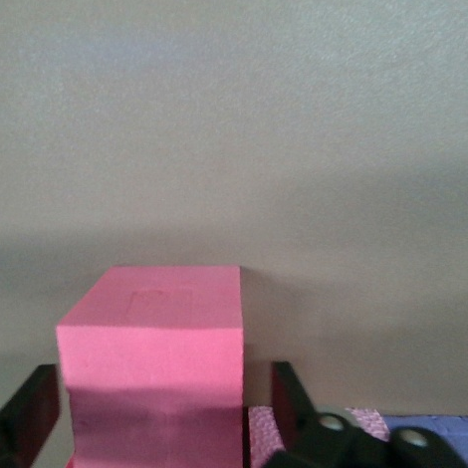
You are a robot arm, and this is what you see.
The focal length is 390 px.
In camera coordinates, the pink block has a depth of 4.6 inches.
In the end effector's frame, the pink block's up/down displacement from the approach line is 1.2 inches up.
